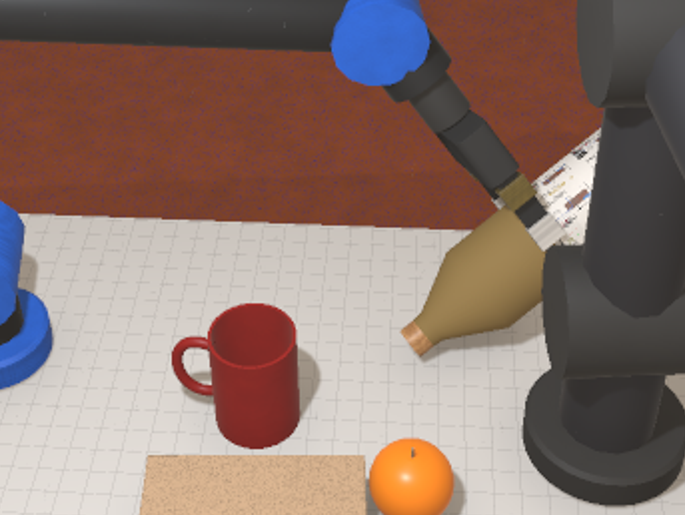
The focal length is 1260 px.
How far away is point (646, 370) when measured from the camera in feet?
3.201

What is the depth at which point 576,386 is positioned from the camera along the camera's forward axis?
1034 mm

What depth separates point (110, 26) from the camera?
3.170 feet

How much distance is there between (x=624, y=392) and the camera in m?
1.007

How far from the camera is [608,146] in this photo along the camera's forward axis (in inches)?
34.31

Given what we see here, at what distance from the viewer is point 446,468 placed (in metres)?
1.027

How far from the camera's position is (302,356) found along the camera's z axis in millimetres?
1184

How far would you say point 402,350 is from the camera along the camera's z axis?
1188 mm

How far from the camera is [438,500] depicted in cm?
101.7
